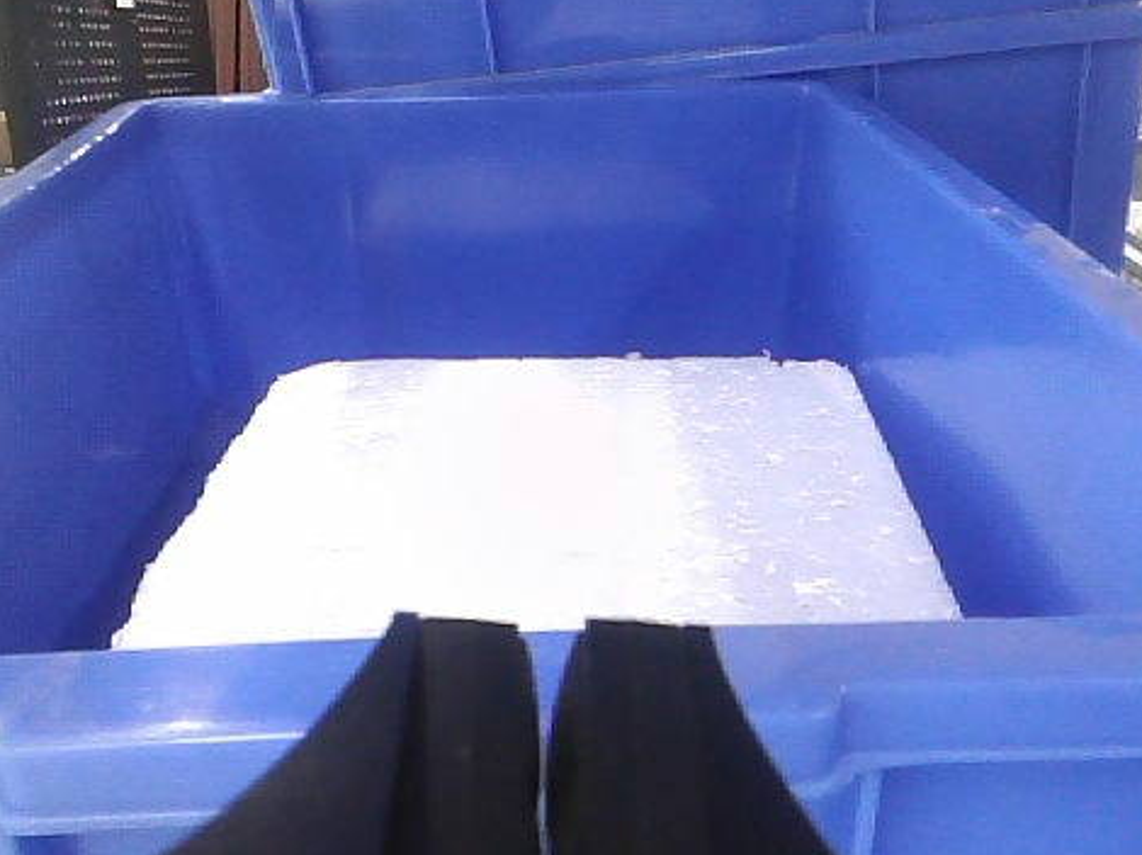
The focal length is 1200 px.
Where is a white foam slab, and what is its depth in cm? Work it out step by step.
Pixel: (540, 494)
Opposite edges: (195, 507), (899, 480)
Size in pixels = sqrt((899 - 195)^2 + (507 - 480)^2) = 705 px
Real size: about 24.6 cm
Distance from the camera = focal length * real size / size in pixels = 1200 * 24.6 / 705 = 41.9 cm
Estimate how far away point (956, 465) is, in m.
0.385
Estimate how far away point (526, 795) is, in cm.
9.3
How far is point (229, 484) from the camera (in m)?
0.440
